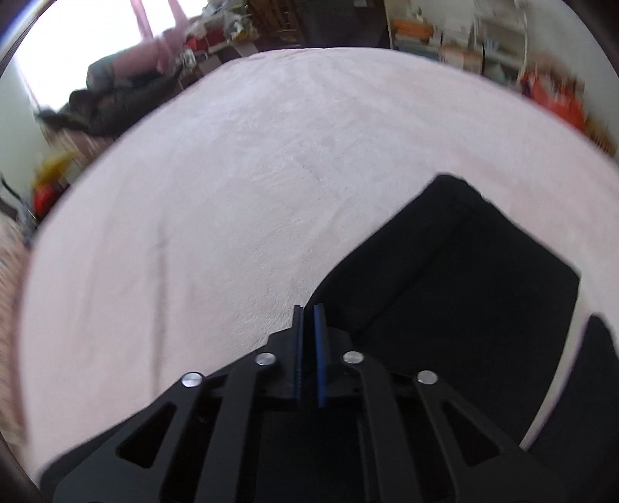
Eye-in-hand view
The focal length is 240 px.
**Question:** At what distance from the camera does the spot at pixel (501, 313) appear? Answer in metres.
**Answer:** 0.106 m.

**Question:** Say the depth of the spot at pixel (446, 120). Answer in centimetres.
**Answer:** The depth is 21.7 cm.

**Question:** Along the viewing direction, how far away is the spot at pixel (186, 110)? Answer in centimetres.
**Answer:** 45.3 cm from the camera.

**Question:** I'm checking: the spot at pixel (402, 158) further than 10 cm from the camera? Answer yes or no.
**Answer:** yes

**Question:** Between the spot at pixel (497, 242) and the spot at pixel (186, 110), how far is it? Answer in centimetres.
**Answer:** It comes to 63.8 cm.

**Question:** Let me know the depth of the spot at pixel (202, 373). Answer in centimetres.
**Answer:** Somewhere near 14.0 cm.

